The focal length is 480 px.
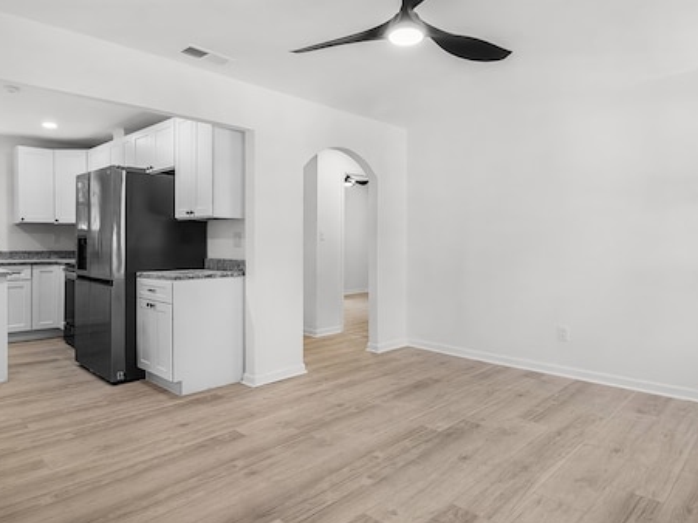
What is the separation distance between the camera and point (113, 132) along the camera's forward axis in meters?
5.54

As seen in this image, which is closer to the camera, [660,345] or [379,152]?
[660,345]

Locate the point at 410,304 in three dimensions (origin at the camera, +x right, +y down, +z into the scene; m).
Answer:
(0.68, 0.48, 5.44)

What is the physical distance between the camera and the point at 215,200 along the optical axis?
3.81 meters

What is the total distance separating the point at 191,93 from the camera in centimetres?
344

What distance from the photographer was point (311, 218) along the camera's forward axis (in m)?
6.15

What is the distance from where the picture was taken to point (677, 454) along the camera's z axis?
2754mm

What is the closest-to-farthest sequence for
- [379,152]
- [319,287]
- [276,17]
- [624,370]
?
[276,17] → [624,370] → [379,152] → [319,287]

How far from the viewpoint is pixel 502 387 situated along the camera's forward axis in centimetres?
393

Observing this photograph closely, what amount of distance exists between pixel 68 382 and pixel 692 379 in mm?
4857

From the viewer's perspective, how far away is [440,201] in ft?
16.9

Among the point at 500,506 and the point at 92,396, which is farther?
the point at 92,396

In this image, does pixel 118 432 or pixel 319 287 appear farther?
pixel 319 287

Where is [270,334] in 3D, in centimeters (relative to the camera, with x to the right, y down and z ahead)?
(-67, 62, 401)

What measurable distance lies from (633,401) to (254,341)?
2.90 m

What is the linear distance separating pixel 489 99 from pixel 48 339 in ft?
18.0

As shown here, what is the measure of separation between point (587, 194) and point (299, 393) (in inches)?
115

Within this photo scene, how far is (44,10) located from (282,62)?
145 cm

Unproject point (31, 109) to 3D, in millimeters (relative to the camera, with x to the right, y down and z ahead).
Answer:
(-3113, -1494, 4602)

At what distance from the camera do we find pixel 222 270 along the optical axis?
4.27 meters

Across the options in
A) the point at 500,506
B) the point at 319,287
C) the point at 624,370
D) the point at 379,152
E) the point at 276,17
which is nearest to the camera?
the point at 500,506

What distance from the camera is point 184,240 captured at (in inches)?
168

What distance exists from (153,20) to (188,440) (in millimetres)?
2436
